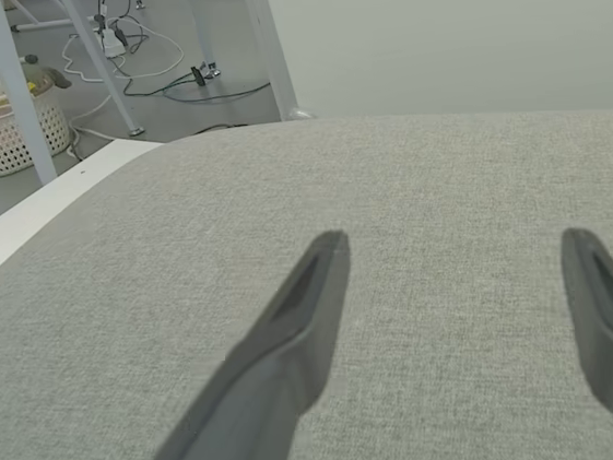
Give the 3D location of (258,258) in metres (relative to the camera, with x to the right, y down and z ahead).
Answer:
(-0.023, 0.014, 0.279)

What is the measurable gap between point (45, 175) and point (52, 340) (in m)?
0.87

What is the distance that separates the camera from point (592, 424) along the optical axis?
6.31 inches

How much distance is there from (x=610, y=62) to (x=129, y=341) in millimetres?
498

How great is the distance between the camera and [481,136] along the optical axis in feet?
1.09

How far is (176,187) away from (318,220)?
0.12 meters

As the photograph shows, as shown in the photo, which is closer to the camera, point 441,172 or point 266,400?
point 266,400

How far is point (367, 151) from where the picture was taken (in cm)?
34.7

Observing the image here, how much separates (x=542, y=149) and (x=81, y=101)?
147.4 centimetres

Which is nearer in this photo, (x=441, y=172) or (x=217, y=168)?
(x=441, y=172)

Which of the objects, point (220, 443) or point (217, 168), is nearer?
point (220, 443)

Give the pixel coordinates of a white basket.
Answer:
(3, 131)

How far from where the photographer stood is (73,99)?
5.174 feet

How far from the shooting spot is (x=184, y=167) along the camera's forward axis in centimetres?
39.7

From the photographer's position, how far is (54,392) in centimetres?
24.8

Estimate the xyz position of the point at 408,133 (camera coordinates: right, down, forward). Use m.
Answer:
(0.069, -0.066, 0.360)

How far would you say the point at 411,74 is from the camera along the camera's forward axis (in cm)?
59.0

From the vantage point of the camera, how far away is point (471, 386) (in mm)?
186
